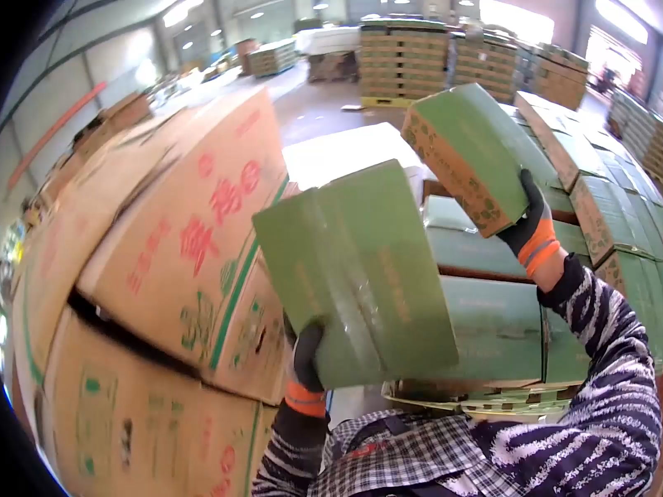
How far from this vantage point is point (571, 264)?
0.755 ft

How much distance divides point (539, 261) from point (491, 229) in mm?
101

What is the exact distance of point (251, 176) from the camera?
550mm

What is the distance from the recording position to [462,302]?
1.272 feet

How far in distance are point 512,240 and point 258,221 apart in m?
0.389

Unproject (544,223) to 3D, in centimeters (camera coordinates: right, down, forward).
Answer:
(30.1, -3.6, 26.8)

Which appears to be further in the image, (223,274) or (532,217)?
(223,274)

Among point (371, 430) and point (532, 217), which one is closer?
point (532, 217)

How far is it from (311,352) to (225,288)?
0.256 metres

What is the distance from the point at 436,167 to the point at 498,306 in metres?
0.275

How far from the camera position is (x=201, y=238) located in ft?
1.318

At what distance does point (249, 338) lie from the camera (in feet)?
1.850

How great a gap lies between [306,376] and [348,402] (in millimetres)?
1140

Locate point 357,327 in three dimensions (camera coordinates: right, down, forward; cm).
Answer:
(2.8, 9.0, 28.0)

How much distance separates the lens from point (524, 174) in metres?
0.300

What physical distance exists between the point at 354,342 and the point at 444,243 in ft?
1.012

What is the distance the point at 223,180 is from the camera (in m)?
0.453

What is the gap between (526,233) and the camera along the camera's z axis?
0.303 m

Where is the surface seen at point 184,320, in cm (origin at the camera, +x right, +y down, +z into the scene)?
(-24.6, 11.6, 35.6)

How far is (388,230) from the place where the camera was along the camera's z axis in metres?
0.249
